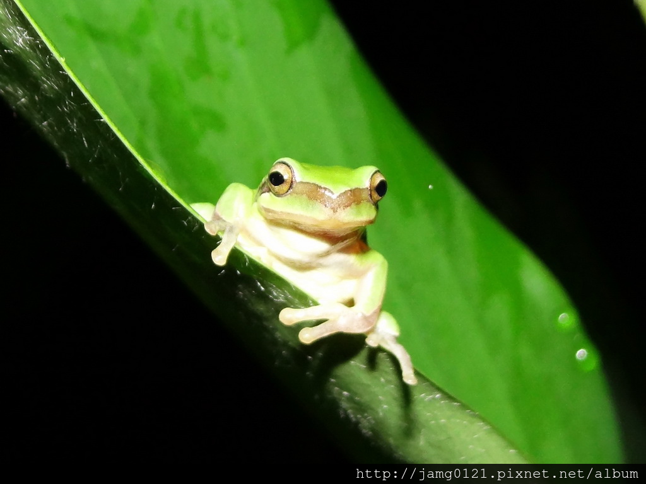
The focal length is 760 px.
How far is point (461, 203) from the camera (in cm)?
7.3
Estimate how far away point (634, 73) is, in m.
0.079
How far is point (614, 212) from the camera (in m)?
0.085
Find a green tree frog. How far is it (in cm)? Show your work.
Location: (317, 246)
Edge pixels: (263, 179), (416, 382)
Apparent size = √((416 − 263)² + (382 − 179)²) = 254 px
True size ≈ 2.3 cm
Depth = focal length × true size / apparent size = 760 × 2.3 / 254 = 6.9 cm
